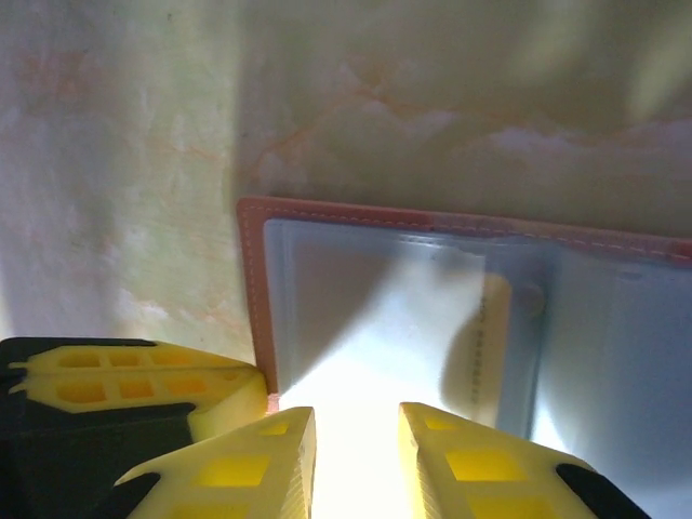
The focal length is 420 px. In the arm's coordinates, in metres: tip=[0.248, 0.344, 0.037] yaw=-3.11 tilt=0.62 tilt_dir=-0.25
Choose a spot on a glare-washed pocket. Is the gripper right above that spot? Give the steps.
Glare-washed pocket: pixel (368, 313)
Going straight down, the gripper lands at: (400, 383)
Gap right in the image ~ -0.009 m
Gap up in the image ~ 0.018 m
Image right, in the arm's axes = (cos(yaw), sin(yaw)) = (cos(-3.11), sin(-3.11)) = (-1.000, -0.032)
Image up, in the arm's axes = (-sin(yaw), cos(yaw)) = (0.032, -1.000)
Move = gap right * image right + gap up * image up = -0.009 * (-1.000, -0.032) + 0.018 * (0.032, -1.000) = (0.010, -0.018) m
Target = tip + move = (0.248, 0.344) + (0.010, -0.018) = (0.258, 0.326) m
Length of the move = sqrt(0.010**2 + (-0.018)**2) = 0.021 m
Lined up (within 0.02 m)? 0.021 >= 0.02, so no
